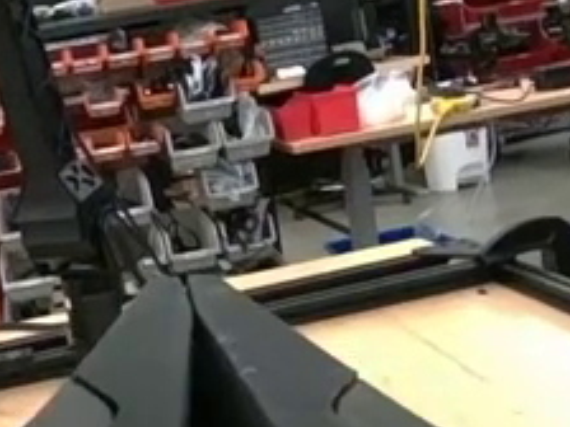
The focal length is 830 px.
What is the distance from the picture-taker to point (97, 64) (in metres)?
2.21

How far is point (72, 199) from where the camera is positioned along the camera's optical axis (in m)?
0.66

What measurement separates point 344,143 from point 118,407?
2.33 metres

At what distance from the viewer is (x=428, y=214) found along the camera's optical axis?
3.92m

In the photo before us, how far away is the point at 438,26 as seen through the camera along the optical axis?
381.9cm

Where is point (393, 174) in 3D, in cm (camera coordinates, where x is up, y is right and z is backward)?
(20.3, 50.8, -429.5)

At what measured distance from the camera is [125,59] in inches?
87.85

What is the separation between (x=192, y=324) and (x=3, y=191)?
2.42m

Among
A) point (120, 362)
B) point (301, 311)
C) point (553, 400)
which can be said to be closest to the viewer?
point (120, 362)

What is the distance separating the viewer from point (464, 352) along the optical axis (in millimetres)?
665

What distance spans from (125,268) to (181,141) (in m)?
1.64

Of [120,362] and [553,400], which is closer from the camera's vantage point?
[120,362]

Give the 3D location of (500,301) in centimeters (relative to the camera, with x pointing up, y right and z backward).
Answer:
(-7.3, 17.6, -76.1)

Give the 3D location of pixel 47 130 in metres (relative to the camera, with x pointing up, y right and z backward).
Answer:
(0.068, -0.194, -0.648)

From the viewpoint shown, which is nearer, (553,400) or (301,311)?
(553,400)

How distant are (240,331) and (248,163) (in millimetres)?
2228

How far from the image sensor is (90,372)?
74 mm

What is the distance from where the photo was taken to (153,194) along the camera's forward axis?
2.35 metres

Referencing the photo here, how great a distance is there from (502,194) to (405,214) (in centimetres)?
50.6

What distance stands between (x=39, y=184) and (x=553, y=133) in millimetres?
4819

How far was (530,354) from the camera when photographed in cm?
64.8

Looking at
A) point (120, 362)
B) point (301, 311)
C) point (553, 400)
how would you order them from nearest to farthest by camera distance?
point (120, 362)
point (553, 400)
point (301, 311)
